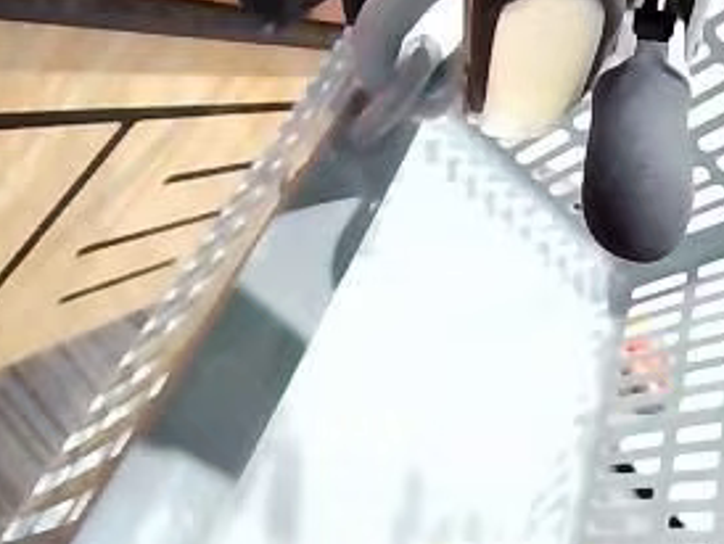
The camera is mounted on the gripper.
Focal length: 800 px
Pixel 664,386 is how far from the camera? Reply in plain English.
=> It's roughly 337 millimetres from the lens.
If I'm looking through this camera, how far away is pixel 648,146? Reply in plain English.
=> Approximately 97 millimetres.
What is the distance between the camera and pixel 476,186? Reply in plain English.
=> About 348 millimetres.
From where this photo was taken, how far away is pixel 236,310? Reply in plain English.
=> Depth: 132 millimetres.
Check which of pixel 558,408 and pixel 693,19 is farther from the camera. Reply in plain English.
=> Probably pixel 558,408.
